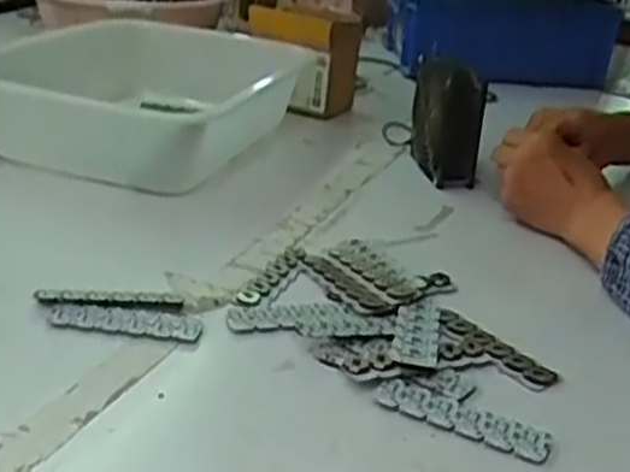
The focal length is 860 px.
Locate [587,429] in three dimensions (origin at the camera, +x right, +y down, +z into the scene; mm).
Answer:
(169, 120, 538)

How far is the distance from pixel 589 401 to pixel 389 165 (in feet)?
1.41

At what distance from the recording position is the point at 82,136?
79.4cm

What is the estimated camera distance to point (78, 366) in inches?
21.85

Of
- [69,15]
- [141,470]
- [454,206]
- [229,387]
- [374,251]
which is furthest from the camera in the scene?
[69,15]

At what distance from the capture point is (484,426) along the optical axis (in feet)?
1.71

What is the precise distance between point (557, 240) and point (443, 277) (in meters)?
0.15

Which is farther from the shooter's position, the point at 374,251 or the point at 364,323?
the point at 374,251

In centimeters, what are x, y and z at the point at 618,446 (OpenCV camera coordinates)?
(18.6, 12.9, 52.9)

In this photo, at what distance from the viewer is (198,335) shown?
1.964 feet

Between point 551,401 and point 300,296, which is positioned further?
point 300,296

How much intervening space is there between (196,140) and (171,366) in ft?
0.95

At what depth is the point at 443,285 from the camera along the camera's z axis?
0.69m

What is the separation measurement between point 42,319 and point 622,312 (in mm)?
436

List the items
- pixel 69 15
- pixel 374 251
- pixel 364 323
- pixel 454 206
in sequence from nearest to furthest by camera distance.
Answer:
1. pixel 364 323
2. pixel 374 251
3. pixel 454 206
4. pixel 69 15

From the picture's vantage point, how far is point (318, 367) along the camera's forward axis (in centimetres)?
57.0

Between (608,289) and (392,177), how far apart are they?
0.963 feet

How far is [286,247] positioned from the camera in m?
0.73

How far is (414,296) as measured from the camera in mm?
639

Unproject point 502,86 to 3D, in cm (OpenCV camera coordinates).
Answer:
(27.3, -21.8, 125.6)

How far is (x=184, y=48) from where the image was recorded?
3.241 feet

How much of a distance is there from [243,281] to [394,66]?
77.0cm

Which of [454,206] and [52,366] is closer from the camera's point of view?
[52,366]
